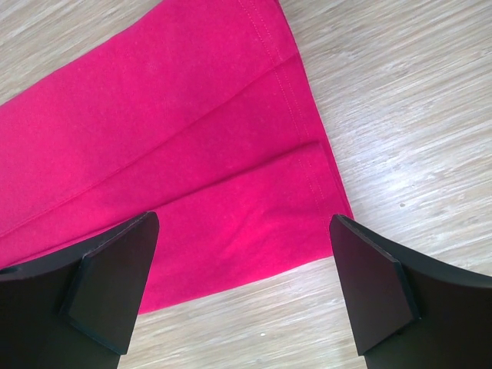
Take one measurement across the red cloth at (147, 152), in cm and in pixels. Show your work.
Real size ≈ 25.5 cm
Opposite edges: (111, 38), (194, 298)
Apparent size = √((194 - 111)² + (298 - 38)²) = 273 px
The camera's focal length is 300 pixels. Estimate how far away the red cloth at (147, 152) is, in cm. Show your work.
Distance = focal length · real size / apparent size = 300 · 25.5 / 273 = 28.0 cm
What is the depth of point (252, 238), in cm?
28.3
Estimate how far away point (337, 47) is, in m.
0.244
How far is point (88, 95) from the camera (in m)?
0.277
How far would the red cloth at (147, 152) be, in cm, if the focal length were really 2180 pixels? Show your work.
Distance = focal length · real size / apparent size = 2180 · 25.5 / 273 = 203.6 cm
